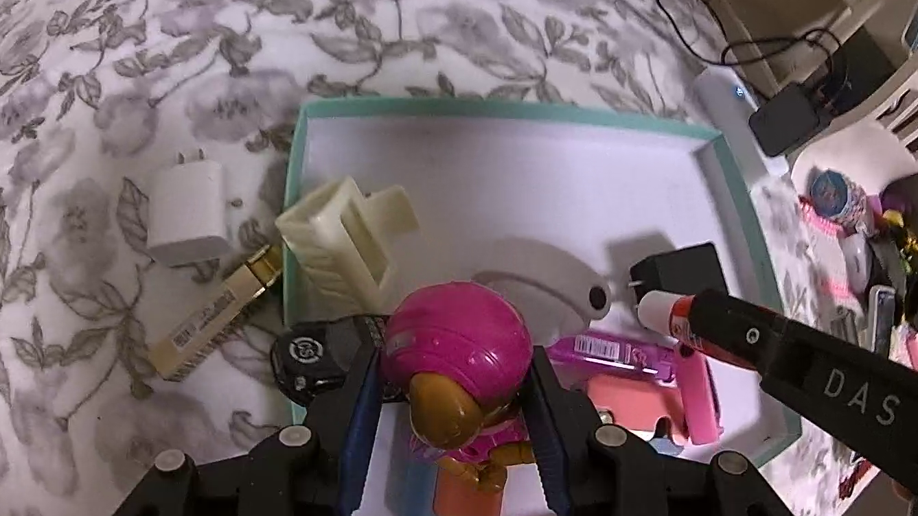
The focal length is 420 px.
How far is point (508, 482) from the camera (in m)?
0.178
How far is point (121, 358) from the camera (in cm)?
15.9
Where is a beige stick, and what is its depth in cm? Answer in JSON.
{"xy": [216, 314], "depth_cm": 16.2}
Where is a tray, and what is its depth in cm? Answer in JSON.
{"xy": [728, 166], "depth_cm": 26.2}
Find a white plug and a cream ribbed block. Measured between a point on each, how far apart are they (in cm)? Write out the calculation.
White plug: pixel (189, 215), depth: about 16.8 cm
Cream ribbed block: pixel (347, 245), depth: about 16.1 cm
Difference across the image: about 8.1 cm
Depth difference = 16.8 - 16.1 = 0.7 cm
Distance = sqrt(difference across the image^2 + depth difference^2) = sqrt(8.1^2 + 0.7^2) = 8.1 cm
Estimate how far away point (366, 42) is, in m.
0.253
